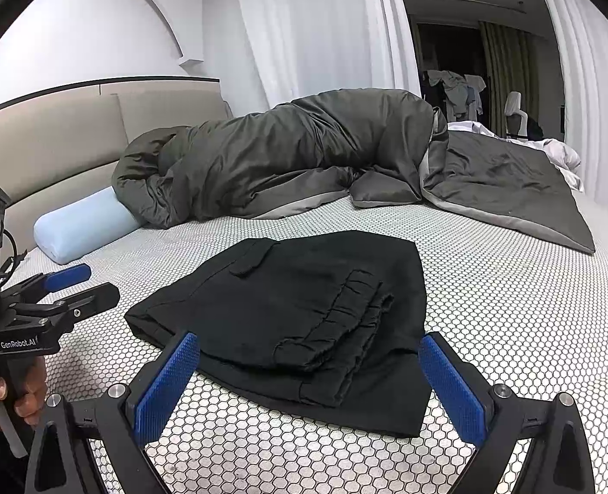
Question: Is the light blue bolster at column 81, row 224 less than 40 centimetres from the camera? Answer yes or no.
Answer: No

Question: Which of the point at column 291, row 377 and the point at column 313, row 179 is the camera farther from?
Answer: point at column 313, row 179

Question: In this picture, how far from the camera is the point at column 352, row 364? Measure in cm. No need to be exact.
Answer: 20

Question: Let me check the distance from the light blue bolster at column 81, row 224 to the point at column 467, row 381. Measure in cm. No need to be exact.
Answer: 93

